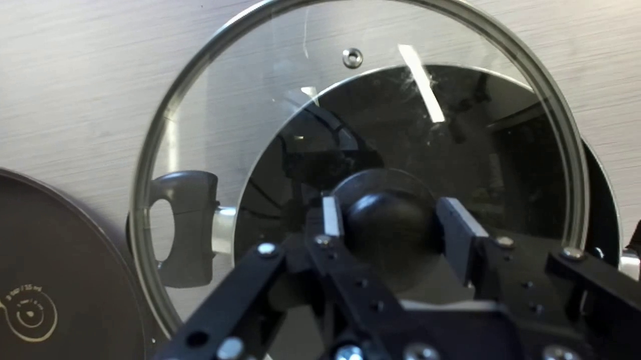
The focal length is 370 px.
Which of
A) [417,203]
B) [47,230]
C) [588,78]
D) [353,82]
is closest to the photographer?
[417,203]

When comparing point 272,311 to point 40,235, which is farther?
point 40,235

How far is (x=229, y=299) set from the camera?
0.311ft

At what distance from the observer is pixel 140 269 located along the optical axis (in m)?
0.206

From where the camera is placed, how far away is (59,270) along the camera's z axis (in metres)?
0.357

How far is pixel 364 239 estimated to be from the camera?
15.9cm

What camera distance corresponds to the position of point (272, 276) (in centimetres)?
10.5

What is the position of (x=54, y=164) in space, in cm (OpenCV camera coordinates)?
(-26.0, -1.6, 35.8)

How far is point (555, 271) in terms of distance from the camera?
11.7 centimetres

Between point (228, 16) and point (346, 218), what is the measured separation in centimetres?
25.5

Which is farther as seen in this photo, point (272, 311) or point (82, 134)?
point (82, 134)

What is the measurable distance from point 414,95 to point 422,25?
0.128ft

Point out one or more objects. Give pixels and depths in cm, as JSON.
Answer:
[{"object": "lid", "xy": [360, 145], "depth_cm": 20.8}, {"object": "pot", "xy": [603, 210], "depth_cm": 22.8}]

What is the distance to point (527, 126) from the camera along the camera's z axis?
0.688ft

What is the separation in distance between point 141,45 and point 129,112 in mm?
63

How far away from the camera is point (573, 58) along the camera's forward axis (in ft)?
1.045

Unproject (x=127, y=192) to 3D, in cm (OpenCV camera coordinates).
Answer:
(-18.7, 1.1, 35.4)

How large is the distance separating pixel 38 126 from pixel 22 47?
0.075m
